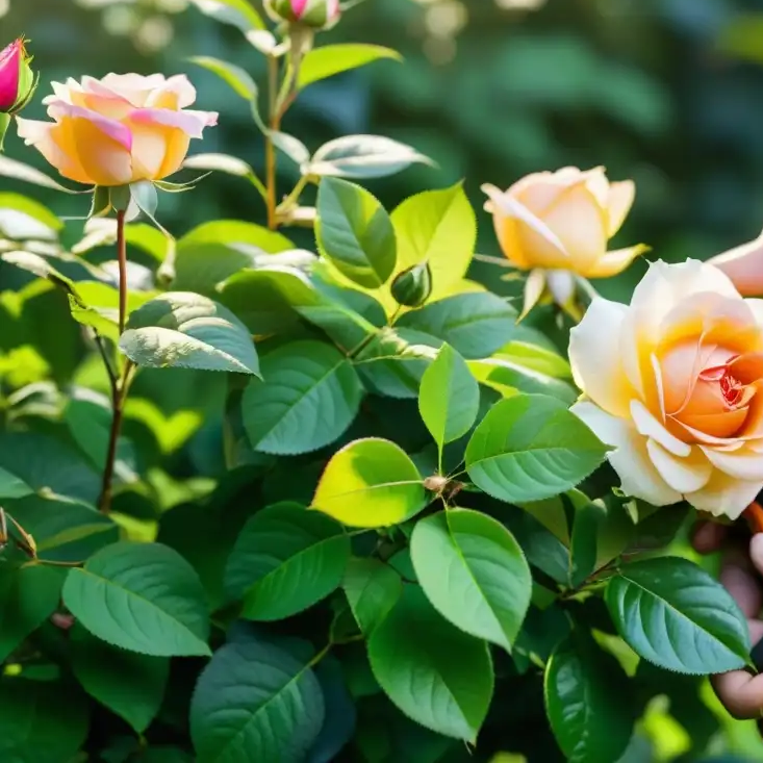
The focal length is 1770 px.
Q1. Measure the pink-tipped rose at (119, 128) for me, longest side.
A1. 7.3 cm

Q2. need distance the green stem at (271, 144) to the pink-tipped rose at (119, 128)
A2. 15.5 cm

